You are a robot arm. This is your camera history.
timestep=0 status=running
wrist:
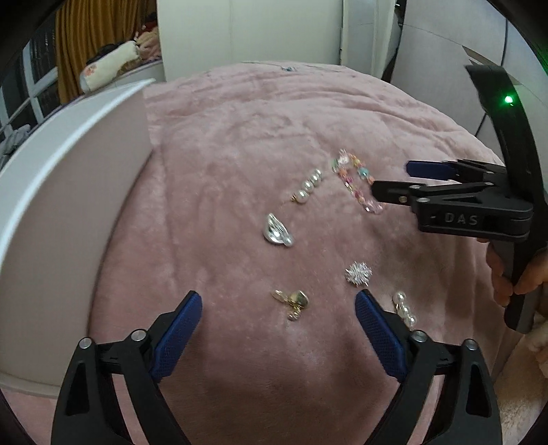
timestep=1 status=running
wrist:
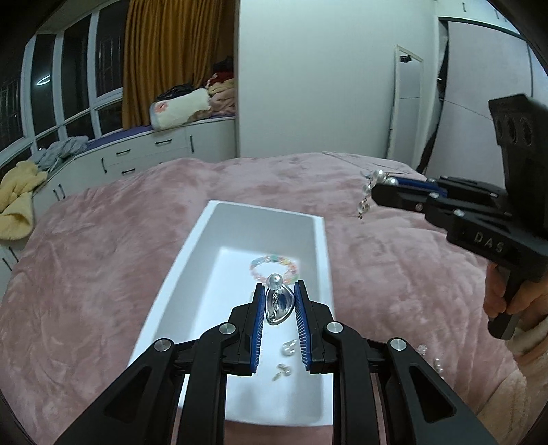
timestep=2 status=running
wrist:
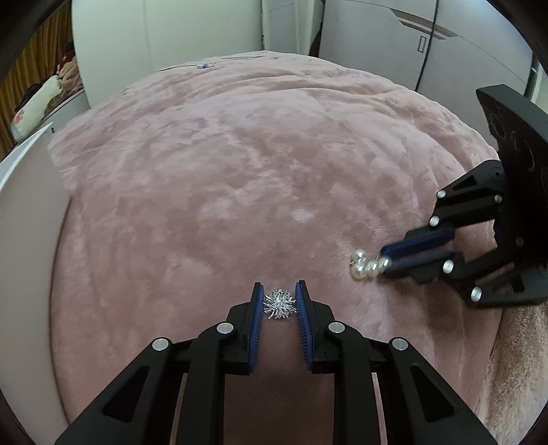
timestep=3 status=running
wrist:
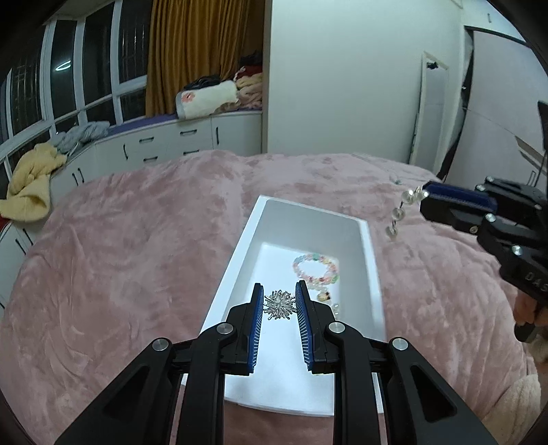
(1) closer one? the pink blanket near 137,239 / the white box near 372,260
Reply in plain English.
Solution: The white box is nearer.
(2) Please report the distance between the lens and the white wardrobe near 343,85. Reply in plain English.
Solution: Its depth is about 1007 mm.
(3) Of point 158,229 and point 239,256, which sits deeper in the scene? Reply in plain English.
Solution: Point 158,229, by depth.
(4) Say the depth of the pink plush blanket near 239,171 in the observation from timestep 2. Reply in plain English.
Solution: The pink plush blanket near 239,171 in the observation from timestep 2 sits about 184 mm away.
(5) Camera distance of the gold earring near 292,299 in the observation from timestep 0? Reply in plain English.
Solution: Estimated at 141 mm.
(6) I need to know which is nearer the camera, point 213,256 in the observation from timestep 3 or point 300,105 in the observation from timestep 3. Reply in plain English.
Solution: It looks like point 213,256 in the observation from timestep 3 is nearer.
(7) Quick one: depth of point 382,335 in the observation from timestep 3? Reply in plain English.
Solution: Approximately 185 mm.
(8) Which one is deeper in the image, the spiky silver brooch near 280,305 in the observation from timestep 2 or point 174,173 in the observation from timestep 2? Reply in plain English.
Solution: Farther: point 174,173 in the observation from timestep 2
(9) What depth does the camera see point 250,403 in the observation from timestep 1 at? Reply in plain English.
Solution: Depth: 199 mm.
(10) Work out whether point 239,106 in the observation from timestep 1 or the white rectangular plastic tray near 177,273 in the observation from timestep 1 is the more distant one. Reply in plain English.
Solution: Looks like point 239,106 in the observation from timestep 1.
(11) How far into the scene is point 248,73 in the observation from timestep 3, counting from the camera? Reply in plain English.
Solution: Depth: 1237 mm.
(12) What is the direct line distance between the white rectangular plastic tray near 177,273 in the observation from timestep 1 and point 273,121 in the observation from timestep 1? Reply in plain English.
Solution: Just about 1187 mm.
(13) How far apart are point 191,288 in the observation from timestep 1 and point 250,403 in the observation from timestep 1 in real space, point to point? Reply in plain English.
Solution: Just about 168 mm.
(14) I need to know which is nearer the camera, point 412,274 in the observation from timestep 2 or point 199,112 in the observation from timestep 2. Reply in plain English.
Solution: Point 412,274 in the observation from timestep 2 is nearer the lens.
